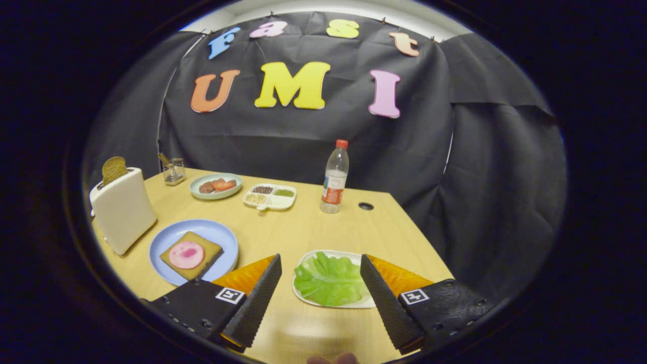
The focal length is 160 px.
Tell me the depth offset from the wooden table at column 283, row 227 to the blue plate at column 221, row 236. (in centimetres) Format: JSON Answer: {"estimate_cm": -10.4}
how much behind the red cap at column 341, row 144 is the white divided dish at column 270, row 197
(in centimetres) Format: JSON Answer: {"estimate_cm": 7.5}
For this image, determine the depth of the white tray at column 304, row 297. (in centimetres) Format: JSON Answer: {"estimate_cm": 18.5}
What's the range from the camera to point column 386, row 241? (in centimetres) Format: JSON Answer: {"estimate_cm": 35.0}
